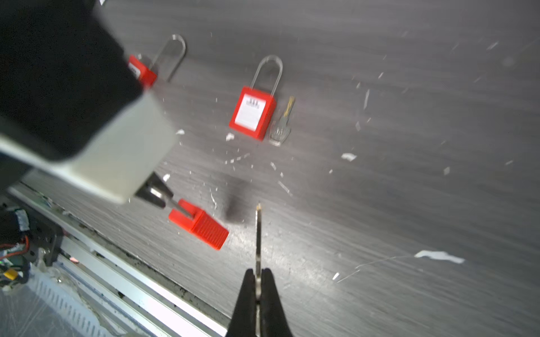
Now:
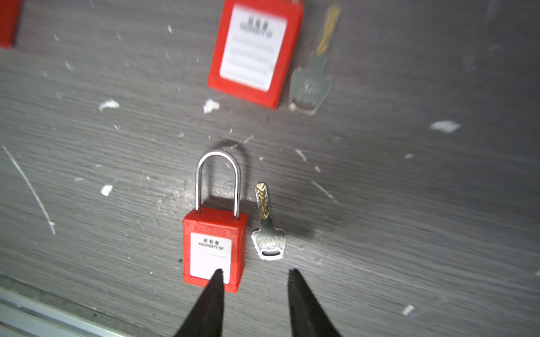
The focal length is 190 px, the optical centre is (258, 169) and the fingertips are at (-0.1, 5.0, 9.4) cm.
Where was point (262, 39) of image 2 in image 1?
[255, 108]
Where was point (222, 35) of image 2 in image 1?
[238, 105]
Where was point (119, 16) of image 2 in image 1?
[194, 92]
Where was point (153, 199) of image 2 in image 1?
[190, 185]
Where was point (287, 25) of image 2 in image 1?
[265, 103]
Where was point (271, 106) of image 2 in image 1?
[258, 139]
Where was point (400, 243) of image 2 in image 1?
[328, 225]
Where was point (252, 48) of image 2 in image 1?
[251, 112]
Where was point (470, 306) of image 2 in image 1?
[374, 276]
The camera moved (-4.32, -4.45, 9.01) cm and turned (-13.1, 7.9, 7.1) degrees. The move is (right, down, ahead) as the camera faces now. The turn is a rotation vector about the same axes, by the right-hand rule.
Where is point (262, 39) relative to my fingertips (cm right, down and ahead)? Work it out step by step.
In image 1: (255, 108)
Lens distortion: small
Without the rotation = (255, 108) rotated by (13.1, -7.9, -7.1) degrees = (215, 57)
Disparity in x = 215 - 262 = -47 px
Pixels from centre = 215 - 258 = -43 px
Depth = (focal length * move right - pixels from centre * move ahead) / disparity = (190 * (-4.32) - (-43) * 9.01) / (-47) = (-820.8 - (-387.43)) / (-47) = -433.37 / (-47) = 9.2 cm
Right of the camera ≈ 0.2 cm
Down from the camera ≈ -6.0 cm
From the fingertips = (right, down, depth) - fingertips = (0.2, -6.0, 9.2) - (-0.1, 5.0, 9.4) = (0.3, -11.0, -0.2) cm
Between the fingers? no
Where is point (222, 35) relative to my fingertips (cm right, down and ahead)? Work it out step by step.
In image 1: (238, 105)
Lens distortion: small
Without the rotation = (238, 105) rotated by (13.1, -7.9, -7.1) degrees = (195, 54)
Disparity in x = 195 - 222 = -27 px
Pixels from centre = 195 - 258 = -63 px
Depth = (focal length * move right - pixels from centre * move ahead) / disparity = (190 * (-4.32) - (-63) * 9.01) / (-27) = (-820.8 - (-567.63)) / (-27) = -253.17 / (-27) = 9.4 cm
Right of the camera ≈ -1.8 cm
Down from the camera ≈ -6.2 cm
From the fingertips = (right, down, depth) - fingertips = (-1.8, -6.2, 9.4) - (-0.1, 5.0, 9.4) = (-1.7, -11.2, 0.0) cm
Between the fingers? no
